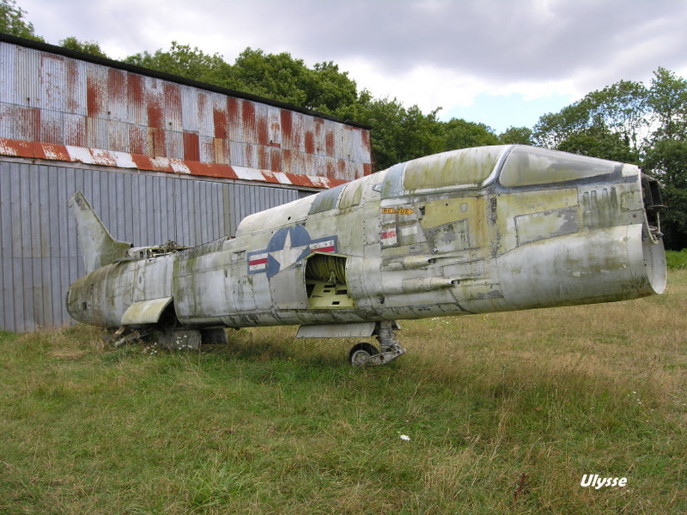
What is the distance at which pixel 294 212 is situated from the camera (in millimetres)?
8055

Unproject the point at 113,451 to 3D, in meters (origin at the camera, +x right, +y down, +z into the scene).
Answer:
(-2.33, 1.97, 4.93)

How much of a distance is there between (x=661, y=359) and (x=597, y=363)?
1408 mm

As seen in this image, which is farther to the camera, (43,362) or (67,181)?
(67,181)

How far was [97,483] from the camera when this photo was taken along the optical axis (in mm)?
4238

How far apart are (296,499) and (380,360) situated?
10.5 ft

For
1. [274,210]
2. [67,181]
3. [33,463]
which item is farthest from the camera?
[67,181]

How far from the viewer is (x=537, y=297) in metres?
5.37

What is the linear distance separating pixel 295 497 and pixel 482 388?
3.42 m

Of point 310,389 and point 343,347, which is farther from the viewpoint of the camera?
point 343,347

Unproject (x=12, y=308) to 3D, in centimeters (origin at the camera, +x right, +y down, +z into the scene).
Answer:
(-958, 147, 1409)

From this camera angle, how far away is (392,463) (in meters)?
4.38

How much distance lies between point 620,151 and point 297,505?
43.1m

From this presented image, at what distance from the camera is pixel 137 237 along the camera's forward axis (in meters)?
16.2

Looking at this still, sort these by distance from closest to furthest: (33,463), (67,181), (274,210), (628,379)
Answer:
(33,463) → (628,379) → (274,210) → (67,181)

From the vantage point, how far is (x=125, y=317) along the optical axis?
1061 cm

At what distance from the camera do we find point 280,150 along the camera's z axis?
19.9 m

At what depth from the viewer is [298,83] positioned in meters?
37.6

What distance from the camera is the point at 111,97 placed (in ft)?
52.1

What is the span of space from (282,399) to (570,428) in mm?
3424

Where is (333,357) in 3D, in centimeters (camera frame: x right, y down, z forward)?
(-17, 180, 872)

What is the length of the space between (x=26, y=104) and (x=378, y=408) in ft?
47.3

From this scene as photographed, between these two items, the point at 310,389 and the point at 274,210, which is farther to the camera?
the point at 274,210
